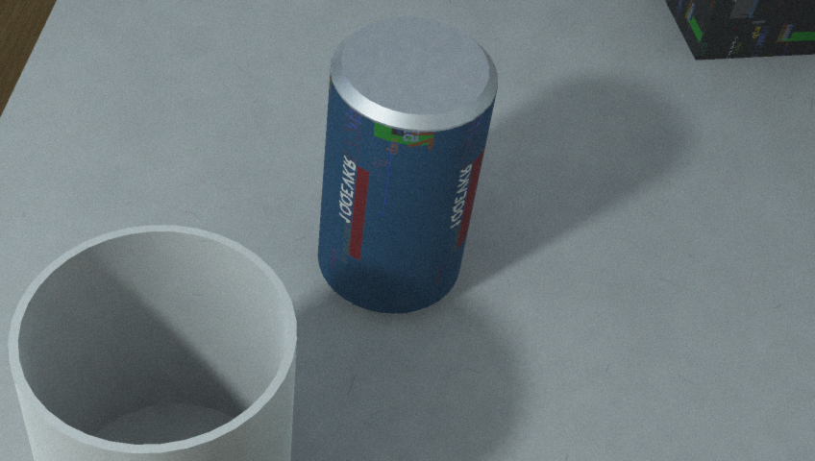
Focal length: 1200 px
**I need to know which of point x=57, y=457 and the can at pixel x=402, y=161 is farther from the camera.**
The can at pixel x=402, y=161

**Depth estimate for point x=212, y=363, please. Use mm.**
470 mm

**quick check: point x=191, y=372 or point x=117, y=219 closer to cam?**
Point x=191, y=372

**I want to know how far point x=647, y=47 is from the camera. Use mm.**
686 mm

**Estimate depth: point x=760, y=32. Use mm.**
674 mm

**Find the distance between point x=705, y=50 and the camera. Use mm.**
677 mm

